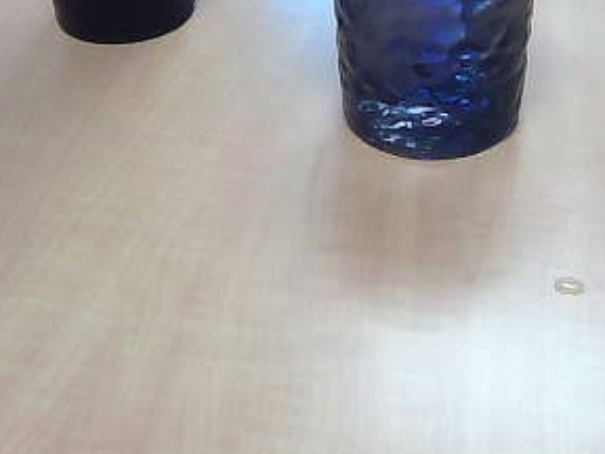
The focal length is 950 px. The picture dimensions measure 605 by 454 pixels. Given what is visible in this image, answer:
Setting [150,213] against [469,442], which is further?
[150,213]

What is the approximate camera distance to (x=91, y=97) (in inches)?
16.32

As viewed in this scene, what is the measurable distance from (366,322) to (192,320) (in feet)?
0.183

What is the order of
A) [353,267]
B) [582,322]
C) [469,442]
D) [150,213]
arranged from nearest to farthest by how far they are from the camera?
[469,442] < [582,322] < [353,267] < [150,213]

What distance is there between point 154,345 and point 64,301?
0.128 feet

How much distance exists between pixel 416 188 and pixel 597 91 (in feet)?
0.325

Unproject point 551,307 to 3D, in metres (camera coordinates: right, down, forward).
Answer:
(0.079, 0.026, 0.300)

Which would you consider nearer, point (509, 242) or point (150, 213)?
point (509, 242)

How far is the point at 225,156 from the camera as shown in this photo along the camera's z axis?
1.231 feet

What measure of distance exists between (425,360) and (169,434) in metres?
0.078

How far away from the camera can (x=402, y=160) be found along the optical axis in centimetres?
36.4

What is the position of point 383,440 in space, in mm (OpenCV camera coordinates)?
(23, 60, 266)

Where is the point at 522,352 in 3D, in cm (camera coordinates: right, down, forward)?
(6.7, 3.8, 28.7)

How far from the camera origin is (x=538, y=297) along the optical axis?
0.304m

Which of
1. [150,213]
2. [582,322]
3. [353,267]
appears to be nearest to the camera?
[582,322]

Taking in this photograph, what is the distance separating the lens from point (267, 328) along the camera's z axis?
30.3 centimetres

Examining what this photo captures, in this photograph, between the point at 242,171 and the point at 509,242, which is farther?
the point at 242,171

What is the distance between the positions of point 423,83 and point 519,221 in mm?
61

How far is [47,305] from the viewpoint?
1.048 feet

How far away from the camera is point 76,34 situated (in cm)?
45.2

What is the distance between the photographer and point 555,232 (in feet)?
1.073

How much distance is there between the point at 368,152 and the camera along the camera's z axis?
1.216ft

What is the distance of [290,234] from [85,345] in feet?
0.262
